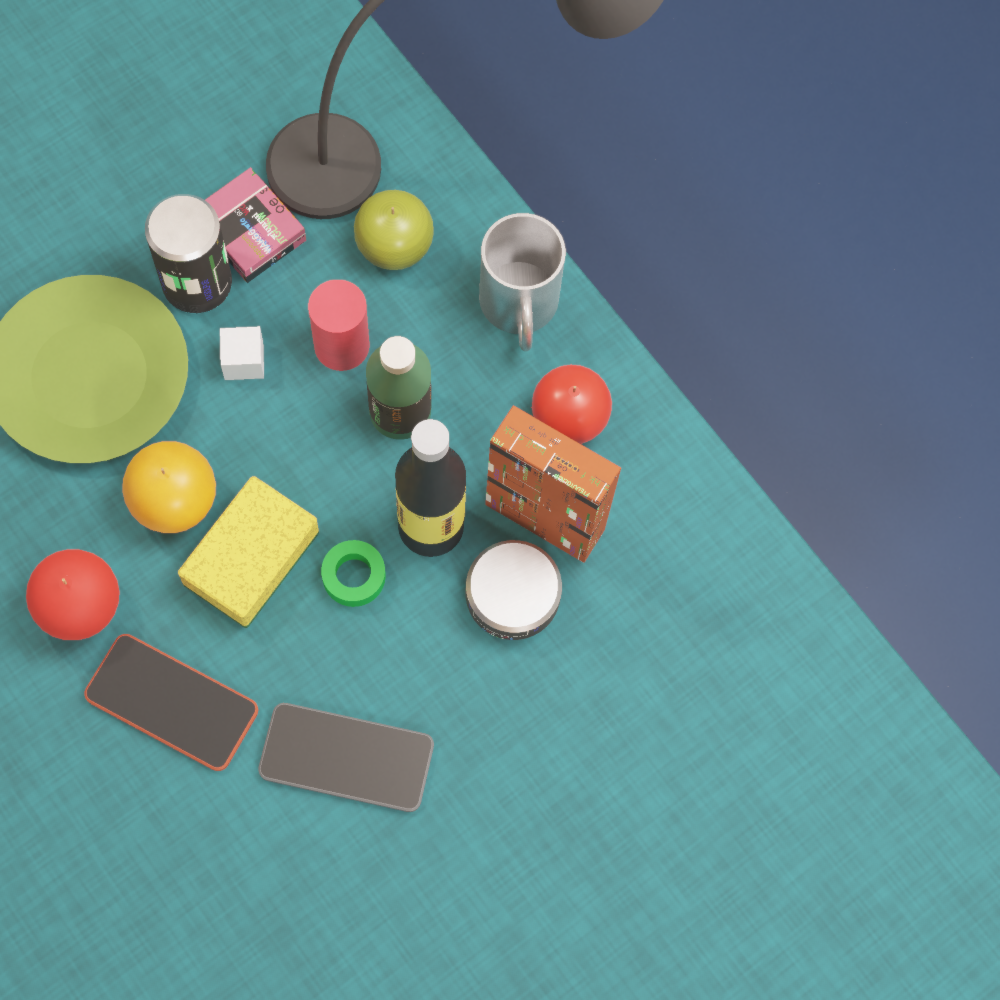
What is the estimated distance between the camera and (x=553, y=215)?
101.26 inches

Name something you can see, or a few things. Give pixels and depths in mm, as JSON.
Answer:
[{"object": "can", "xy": [189, 253], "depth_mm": 1743}, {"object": "box", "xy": [550, 483], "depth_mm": 1653}]

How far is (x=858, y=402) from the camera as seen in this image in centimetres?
250.2

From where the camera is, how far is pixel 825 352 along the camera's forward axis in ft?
8.276

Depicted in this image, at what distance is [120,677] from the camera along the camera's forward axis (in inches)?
68.37

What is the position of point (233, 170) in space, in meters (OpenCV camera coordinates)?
(-0.257, -0.317, 1.906)

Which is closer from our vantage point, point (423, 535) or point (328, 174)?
point (423, 535)

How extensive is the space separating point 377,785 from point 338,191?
568 millimetres

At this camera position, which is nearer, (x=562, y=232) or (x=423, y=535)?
(x=423, y=535)

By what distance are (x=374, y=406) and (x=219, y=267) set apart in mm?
193

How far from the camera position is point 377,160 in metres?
1.896

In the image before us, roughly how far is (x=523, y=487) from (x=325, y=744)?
0.283m

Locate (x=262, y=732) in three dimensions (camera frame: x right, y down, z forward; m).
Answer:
(-0.208, 0.204, 1.733)

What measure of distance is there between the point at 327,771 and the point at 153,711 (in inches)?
6.36

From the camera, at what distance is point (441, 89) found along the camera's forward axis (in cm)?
262.6

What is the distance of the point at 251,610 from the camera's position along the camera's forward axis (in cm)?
173.6

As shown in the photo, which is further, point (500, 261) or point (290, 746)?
point (500, 261)

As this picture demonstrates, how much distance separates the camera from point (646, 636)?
1.772 meters
